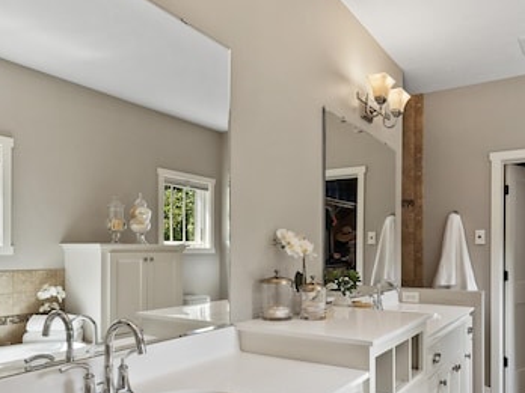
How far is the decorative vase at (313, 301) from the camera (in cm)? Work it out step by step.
Endpoints: (313, 282), (313, 320)
Physical span ≈ 15.7 cm
Span in pixels = 320 - 282 = 38 px
Focal length ≈ 450 px
Depth = focal length × physical span / span in pixels = 450 × 15.7 / 38 = 185.9 cm
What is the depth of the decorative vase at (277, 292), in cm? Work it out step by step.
Endpoints: (276, 271), (276, 320)
Physical span ≈ 20.6 cm
Span in pixels = 320 - 271 = 49 px
Depth = focal length × physical span / span in pixels = 450 × 20.6 / 49 = 189.2 cm
